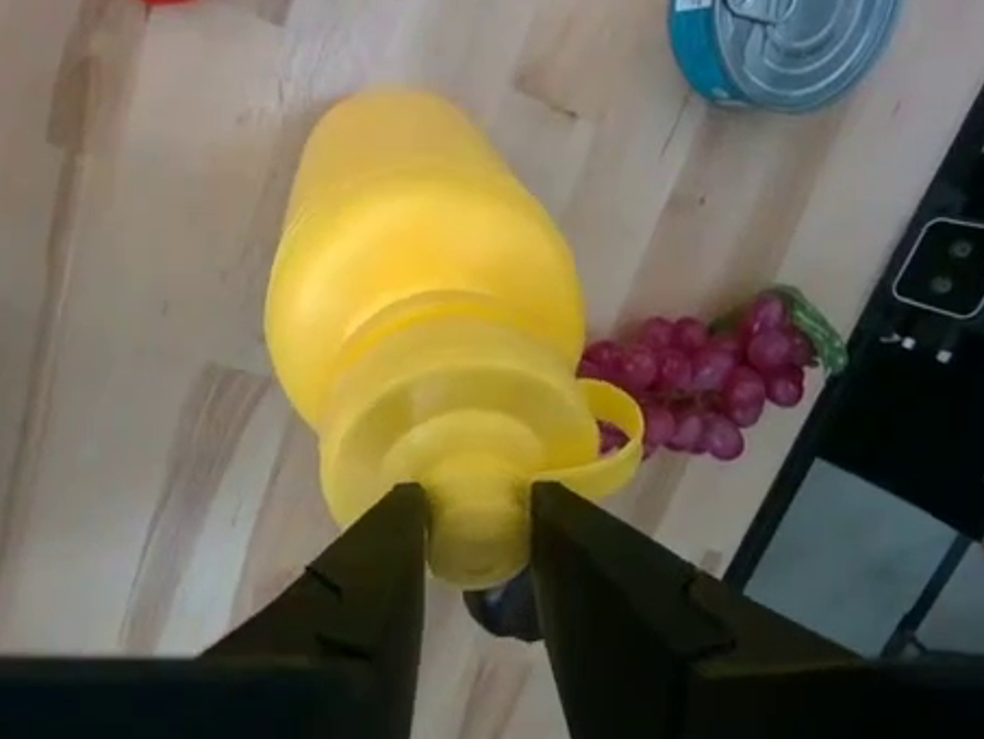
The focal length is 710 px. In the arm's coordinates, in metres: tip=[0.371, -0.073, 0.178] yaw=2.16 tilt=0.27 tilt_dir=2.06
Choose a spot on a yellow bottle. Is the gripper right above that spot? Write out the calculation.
Yellow bottle: pixel (422, 298)
Spot straight below the gripper: (481, 507)
Error right in the picture ≈ -0.002 m
Error up in the picture ≈ 0.026 m
Picture right, in the arm's axes = (cos(yaw), sin(yaw)) = (cos(2.16), sin(2.16)) = (-0.556, 0.831)
Picture up, in the arm's axes = (-sin(yaw), cos(yaw)) = (-0.831, -0.556)
Move = error right × picture right + error up × picture up = -0.002 × (-0.556, 0.831) + 0.026 × (-0.831, -0.556) = (-0.020, -0.016) m
New position = tip + move = (0.371, -0.073) + (-0.020, -0.016) = (0.351, -0.089) m
Distance to move = √((-0.020)² + (-0.016)²) = 0.026 m
Lined up (within 0.02 m)? 0.026 ≥ 0.02, so no
